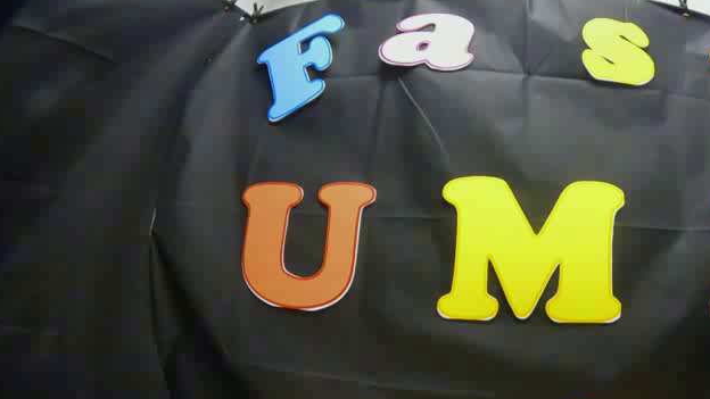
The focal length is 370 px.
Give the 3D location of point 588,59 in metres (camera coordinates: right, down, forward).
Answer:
(0.468, -0.382, 0.622)

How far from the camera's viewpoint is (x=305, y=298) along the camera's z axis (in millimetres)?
699

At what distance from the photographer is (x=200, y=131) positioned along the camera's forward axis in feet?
2.938

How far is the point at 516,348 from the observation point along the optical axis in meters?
0.539

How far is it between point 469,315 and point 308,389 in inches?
15.24

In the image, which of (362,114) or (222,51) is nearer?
(362,114)

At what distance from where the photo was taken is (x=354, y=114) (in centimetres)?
75.4

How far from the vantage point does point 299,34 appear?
87.4cm

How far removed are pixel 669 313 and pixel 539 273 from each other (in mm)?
289

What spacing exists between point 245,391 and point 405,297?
47.6cm

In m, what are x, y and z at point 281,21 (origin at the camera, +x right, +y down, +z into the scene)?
(-0.261, -0.577, 0.912)

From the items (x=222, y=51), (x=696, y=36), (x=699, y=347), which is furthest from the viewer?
(x=222, y=51)

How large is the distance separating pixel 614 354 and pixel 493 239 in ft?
1.138

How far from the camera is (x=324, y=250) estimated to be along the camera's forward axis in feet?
2.315

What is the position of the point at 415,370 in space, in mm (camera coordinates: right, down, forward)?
(95, 357, 594)

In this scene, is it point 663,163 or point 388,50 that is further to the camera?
point 388,50

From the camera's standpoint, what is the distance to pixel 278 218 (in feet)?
2.480

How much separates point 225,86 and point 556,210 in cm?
88.7

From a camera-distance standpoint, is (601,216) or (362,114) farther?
(362,114)

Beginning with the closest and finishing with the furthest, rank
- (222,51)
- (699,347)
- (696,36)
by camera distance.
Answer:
(699,347) < (696,36) < (222,51)

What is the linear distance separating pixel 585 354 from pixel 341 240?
52.6 centimetres

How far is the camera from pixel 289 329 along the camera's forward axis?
699mm

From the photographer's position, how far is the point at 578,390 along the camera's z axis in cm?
47.5
